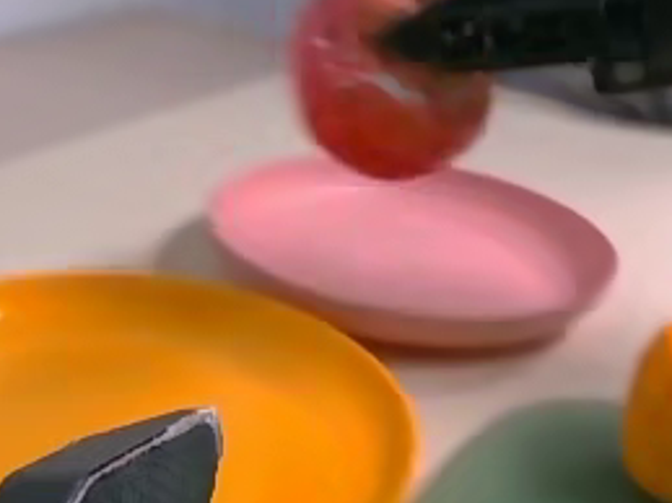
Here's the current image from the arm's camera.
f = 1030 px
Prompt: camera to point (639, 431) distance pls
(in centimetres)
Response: It's 31.8cm away.

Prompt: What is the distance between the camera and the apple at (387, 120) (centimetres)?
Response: I'd say 36.6cm.

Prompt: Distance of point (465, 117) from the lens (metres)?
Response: Close to 0.368m.

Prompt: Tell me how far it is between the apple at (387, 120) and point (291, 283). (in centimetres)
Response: Estimated: 8.3cm.

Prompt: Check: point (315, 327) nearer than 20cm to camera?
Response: no

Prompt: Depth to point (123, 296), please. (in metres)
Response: I'd say 0.406m.

